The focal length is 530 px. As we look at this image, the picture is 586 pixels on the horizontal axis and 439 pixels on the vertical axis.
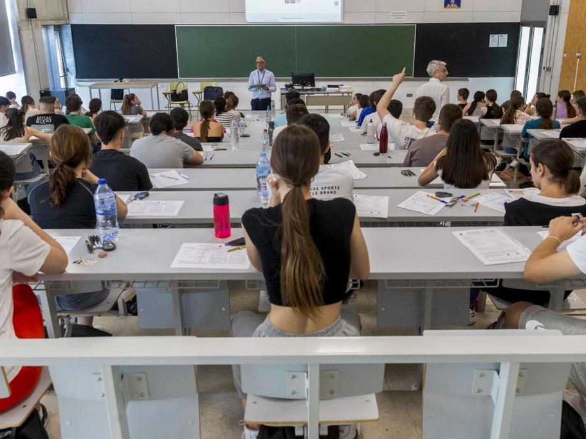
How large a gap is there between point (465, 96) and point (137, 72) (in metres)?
7.10

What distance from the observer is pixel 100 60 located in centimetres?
1153

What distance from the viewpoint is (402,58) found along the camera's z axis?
11.8 m

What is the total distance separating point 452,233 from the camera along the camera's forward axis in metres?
2.78

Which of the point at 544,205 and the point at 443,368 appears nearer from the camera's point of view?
the point at 443,368

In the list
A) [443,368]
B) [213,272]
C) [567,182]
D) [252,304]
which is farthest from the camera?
[252,304]

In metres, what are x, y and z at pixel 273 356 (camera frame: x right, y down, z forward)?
(-0.05, 0.32, 1.27)

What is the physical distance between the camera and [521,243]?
2.61m

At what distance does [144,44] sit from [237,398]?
410 inches

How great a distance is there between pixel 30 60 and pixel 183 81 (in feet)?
10.3

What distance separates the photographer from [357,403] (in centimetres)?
168

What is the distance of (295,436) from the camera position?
175 cm

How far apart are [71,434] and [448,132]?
3.69m

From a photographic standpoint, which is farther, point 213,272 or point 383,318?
point 383,318

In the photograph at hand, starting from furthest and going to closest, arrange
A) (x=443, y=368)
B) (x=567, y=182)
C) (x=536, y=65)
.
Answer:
1. (x=536, y=65)
2. (x=567, y=182)
3. (x=443, y=368)

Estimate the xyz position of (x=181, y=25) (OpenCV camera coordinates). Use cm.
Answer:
(-243, -423, 1149)

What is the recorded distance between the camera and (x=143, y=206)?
10.6 feet

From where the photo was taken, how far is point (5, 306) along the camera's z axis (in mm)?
1893

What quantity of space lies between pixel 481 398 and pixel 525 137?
219 inches

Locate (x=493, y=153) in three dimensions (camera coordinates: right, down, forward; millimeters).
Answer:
(2579, -853, 6873)

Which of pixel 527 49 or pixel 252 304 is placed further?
pixel 527 49

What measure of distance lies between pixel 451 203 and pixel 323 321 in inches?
64.0

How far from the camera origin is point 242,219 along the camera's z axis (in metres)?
1.97
